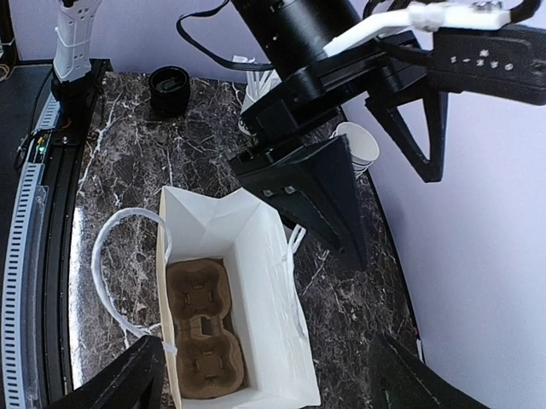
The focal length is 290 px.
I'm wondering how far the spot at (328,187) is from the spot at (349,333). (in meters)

0.513 m

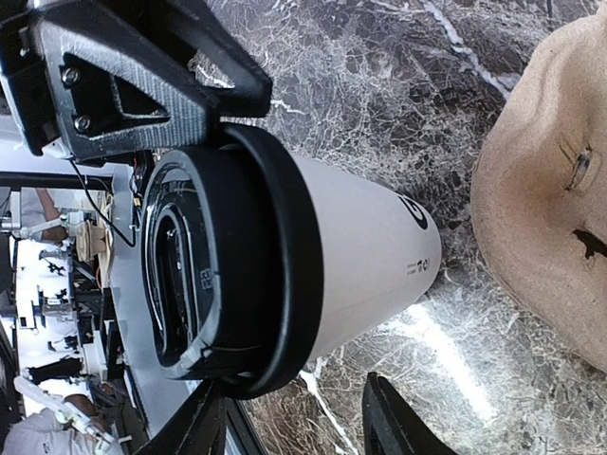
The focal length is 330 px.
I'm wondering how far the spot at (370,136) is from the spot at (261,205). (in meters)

0.132 m

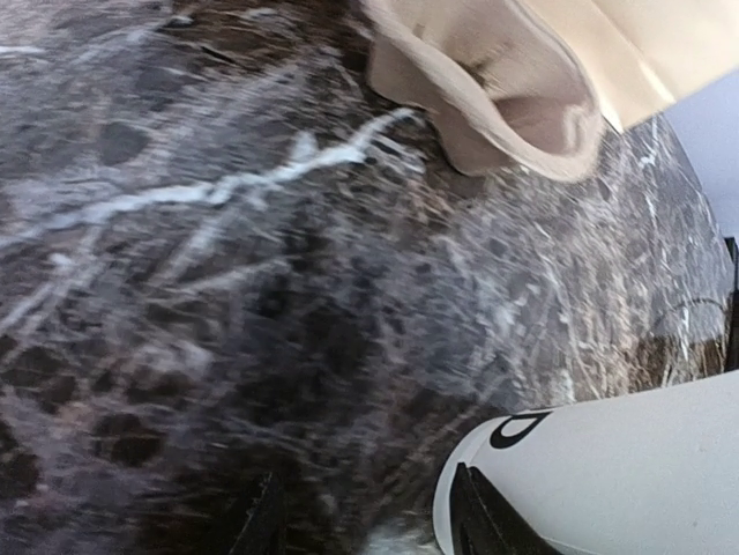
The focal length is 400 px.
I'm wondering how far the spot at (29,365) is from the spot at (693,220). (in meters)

0.482 m

